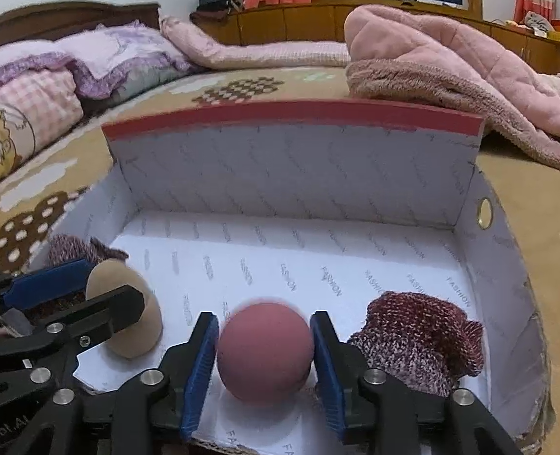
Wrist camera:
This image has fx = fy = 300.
The straight-line distance between the dusty-pink round foam ball at pixel [264, 350] and the spot at pixel [186, 381] is 0.028 m.
Looking through the camera, the dusty-pink round foam ball at pixel [264, 350] is about 0.091 m away.
The distance between the lens and the spot at pixel [186, 381] is 0.074 m.
The range from the camera to the spot at pixel [243, 301] is 0.170 m.
Seen from the camera, the spot at pixel [355, 277] lies further off than the spot at pixel [260, 359] by about 0.084 m.
Looking through the camera, the spot at pixel [521, 201] is about 0.223 m away.
